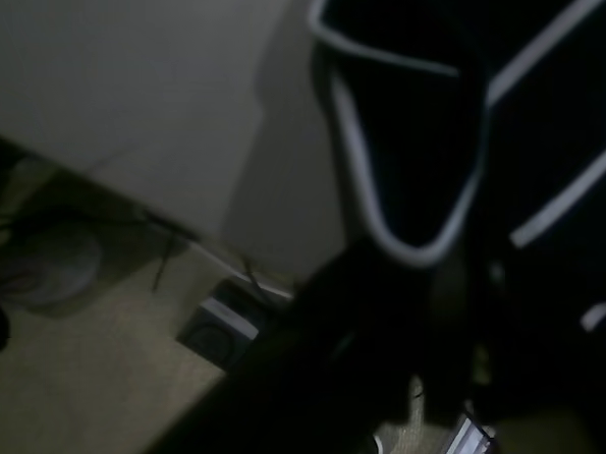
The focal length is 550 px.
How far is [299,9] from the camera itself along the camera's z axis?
108mm

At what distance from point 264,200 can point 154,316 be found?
77.3cm

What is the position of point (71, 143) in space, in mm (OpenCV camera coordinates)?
(-41, -15, 115)

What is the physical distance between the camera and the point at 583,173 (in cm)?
10.6

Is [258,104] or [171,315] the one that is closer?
[258,104]

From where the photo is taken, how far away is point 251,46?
110 millimetres

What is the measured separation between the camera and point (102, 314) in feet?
2.81

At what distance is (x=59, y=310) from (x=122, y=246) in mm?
126

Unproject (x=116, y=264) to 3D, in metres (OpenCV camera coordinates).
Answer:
(-0.248, 0.054, 0.848)

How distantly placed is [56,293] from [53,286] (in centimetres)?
1.1

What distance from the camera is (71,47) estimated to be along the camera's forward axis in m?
0.11

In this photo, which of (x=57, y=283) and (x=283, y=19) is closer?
(x=283, y=19)

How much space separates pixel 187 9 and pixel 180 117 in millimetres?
20

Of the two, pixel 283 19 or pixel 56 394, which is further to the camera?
pixel 56 394

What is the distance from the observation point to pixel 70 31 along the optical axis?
0.374 feet

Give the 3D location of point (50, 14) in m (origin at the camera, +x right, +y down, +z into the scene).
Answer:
(-0.043, -0.038, 0.114)

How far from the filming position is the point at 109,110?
114 mm

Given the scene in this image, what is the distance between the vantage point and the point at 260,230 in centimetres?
11.3

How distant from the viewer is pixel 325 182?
111 millimetres

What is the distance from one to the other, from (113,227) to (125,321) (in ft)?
0.43

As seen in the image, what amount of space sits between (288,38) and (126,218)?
0.77 m
